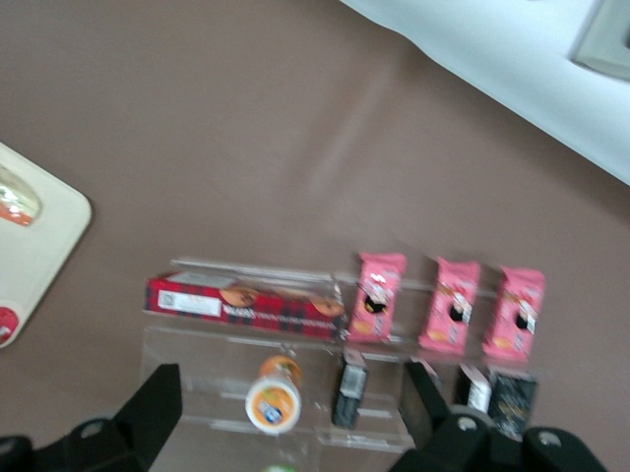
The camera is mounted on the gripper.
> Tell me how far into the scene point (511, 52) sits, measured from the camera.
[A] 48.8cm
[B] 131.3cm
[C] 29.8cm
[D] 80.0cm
[A]
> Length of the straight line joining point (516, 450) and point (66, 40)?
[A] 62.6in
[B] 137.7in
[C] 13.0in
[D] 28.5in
[D]
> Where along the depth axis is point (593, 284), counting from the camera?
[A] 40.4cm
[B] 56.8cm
[B]
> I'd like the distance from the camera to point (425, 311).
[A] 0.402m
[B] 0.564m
[B]
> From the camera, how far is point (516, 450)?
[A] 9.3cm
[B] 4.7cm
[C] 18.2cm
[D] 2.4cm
[A]
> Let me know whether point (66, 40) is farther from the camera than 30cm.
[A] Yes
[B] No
[A]
